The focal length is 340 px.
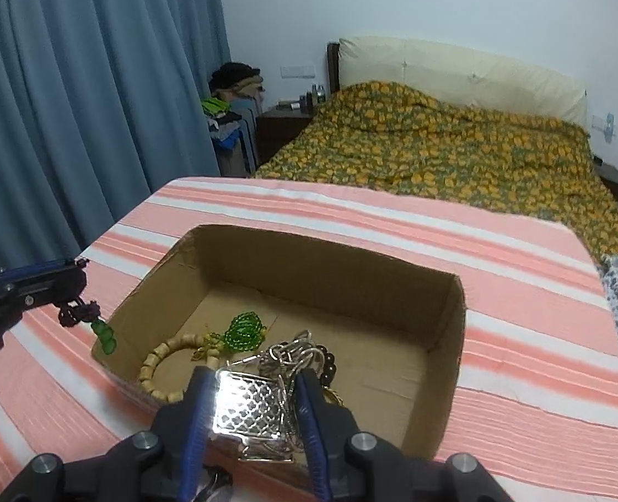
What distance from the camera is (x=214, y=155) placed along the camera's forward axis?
78.30 inches

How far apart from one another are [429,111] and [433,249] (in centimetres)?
156.9

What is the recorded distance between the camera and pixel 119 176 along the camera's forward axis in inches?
58.66

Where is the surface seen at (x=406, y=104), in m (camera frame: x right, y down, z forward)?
(0.572, -0.827, 1.738)

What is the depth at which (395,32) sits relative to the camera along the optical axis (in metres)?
1.808

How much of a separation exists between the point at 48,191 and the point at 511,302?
156.0 cm

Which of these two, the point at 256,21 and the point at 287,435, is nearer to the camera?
the point at 287,435

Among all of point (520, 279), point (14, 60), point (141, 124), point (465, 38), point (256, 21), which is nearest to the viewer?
point (520, 279)

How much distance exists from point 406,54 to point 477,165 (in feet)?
2.911

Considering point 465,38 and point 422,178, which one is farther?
point 465,38

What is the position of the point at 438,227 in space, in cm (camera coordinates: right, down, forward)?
(20.8, -4.0, 51.4)

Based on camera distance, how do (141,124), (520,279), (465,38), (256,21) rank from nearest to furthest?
(520,279) < (141,124) < (465,38) < (256,21)

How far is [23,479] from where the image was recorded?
42 millimetres

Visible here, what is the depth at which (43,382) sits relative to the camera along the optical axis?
11.77 inches

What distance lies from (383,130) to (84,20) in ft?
5.284

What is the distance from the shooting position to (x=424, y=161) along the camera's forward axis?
1.435 metres

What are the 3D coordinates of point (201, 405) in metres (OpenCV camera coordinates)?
(-0.031, 0.046, 0.089)

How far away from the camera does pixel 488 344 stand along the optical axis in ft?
1.091

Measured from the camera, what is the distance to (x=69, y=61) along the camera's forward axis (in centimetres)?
104.6

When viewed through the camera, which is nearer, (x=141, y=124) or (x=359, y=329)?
(x=359, y=329)

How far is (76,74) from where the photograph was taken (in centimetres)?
110.1

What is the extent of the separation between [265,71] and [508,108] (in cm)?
171.4

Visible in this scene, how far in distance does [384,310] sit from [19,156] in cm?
141.7
